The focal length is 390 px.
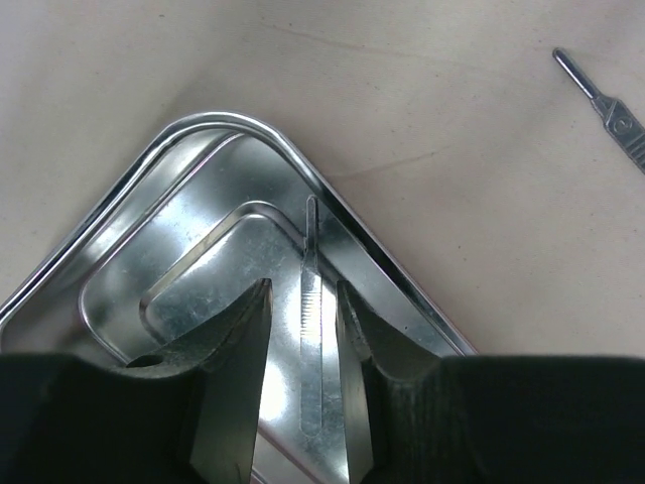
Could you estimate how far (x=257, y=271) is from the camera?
179mm

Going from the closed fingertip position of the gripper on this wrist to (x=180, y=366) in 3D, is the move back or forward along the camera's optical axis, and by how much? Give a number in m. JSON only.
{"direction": "back", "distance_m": 0.079}

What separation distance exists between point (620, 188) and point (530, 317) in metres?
0.064

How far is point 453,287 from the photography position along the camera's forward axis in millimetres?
173

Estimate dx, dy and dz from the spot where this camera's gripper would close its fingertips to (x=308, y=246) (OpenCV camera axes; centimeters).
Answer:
(0.2, -1.6, 2.4)

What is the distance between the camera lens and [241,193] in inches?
6.62

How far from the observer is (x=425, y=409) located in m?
0.041

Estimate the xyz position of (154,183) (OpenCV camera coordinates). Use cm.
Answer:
(-7.2, -2.5, 16.9)

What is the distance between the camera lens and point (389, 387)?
43 mm

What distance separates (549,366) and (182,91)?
0.160 m

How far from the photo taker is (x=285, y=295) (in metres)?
0.182

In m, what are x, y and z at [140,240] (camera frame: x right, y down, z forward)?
(-0.082, 0.000, 0.179)

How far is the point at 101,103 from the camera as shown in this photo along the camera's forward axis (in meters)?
0.161

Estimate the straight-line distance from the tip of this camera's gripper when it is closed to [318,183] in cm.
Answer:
4.5

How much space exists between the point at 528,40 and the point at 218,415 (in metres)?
0.156

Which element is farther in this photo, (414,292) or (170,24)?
(414,292)

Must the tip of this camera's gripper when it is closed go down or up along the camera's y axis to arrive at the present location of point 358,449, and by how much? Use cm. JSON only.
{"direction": "down", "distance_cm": 1.9}

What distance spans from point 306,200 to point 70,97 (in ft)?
0.352

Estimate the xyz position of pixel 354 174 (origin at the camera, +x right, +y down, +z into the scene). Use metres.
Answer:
(0.014, -0.027, 0.161)

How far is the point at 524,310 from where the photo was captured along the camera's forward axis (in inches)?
6.84

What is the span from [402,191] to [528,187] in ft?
0.165

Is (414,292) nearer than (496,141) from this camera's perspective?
No

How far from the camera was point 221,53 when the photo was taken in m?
0.151

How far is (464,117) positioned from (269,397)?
0.161 meters
